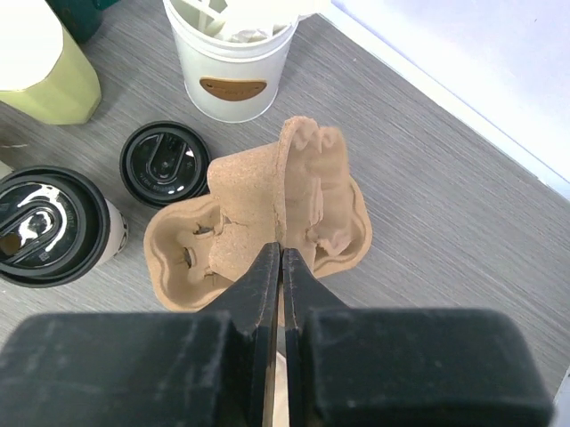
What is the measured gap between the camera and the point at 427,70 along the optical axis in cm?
44.5

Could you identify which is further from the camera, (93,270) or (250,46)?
(93,270)

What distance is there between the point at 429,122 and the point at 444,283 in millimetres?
199

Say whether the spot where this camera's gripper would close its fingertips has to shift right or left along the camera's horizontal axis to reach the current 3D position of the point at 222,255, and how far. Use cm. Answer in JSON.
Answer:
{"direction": "left", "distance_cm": 2.9}

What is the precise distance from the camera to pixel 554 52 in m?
0.346

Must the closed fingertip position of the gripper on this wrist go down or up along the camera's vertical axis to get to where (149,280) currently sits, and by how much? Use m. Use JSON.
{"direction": "down", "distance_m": 0.053}

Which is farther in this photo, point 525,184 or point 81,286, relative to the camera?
point 525,184

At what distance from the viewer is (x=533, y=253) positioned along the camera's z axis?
1.444ft

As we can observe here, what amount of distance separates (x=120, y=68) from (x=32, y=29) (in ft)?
0.395

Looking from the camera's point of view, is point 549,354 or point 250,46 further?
point 549,354

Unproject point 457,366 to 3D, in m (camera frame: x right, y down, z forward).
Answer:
(0.016, 0.014, 0.031)

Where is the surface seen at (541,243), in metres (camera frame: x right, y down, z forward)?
(0.329, 0.039, 0.444)

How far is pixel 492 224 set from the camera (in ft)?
1.423

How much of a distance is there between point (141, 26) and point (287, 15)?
24.4cm

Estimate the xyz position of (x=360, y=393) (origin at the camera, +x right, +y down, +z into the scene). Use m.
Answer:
(0.006, 0.016, 0.030)

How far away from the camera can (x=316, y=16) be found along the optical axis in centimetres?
42.2

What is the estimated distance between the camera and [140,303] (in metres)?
0.359

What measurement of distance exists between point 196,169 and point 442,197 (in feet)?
0.960

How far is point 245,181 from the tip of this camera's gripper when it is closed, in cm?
3.7

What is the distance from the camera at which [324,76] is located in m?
0.417

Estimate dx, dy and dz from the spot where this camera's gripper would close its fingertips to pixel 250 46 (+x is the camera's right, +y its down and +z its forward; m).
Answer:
(-0.023, -0.138, 0.101)

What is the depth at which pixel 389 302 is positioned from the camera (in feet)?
1.318

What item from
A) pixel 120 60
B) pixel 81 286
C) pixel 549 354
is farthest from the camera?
pixel 549 354

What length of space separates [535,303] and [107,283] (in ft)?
1.657

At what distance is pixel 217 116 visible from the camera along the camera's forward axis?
379 millimetres

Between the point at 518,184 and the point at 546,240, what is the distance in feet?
0.265

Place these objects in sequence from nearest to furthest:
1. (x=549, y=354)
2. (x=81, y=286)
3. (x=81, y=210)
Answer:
(x=81, y=210) < (x=81, y=286) < (x=549, y=354)
